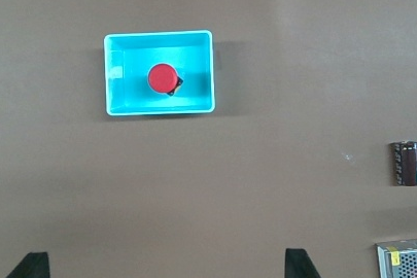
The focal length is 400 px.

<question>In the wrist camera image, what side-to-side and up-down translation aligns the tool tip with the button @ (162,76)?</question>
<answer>1 in left, 3 in up</answer>
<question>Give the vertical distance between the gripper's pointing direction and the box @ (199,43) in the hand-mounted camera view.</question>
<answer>5 in up</answer>
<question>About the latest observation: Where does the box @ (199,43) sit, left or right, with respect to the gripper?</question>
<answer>right</answer>
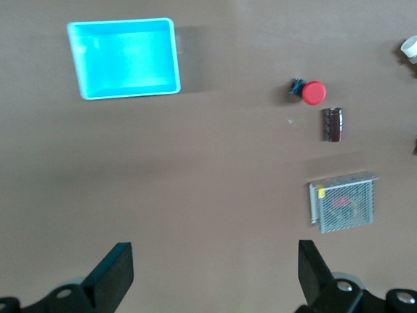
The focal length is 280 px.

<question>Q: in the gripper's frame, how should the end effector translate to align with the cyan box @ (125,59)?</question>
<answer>7 in left, 7 in up</answer>
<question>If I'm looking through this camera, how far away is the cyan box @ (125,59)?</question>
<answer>19 in</answer>
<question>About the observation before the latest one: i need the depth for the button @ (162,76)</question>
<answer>20 in</answer>
